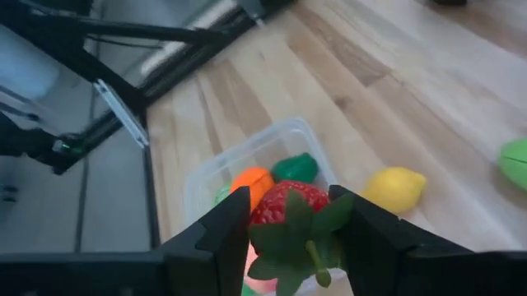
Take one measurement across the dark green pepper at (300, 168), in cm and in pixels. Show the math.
Real span ≈ 5.1 cm
Edges: (272, 168), (318, 168)
Span in the image = 318 − 272 = 46 px
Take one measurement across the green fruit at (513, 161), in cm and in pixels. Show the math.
Real span ≈ 3.3 cm
Edges: (513, 141), (513, 182)
Span in the image = 182 − 141 = 41 px
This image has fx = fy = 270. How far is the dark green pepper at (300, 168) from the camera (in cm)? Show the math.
Depth = focal length × real span / span in the image = 270 × 5.1 / 46 = 29.9 cm
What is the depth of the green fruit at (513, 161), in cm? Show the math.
Depth = focal length × real span / span in the image = 270 × 3.3 / 41 = 21.7 cm
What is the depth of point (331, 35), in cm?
42.5
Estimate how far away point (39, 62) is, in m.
3.13
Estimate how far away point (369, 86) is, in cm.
34.9
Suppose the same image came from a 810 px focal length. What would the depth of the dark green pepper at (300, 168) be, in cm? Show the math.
Depth = focal length × real span / span in the image = 810 × 5.1 / 46 = 89.8 cm
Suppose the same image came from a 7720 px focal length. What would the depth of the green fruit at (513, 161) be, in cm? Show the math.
Depth = focal length × real span / span in the image = 7720 × 3.3 / 41 = 621.4 cm
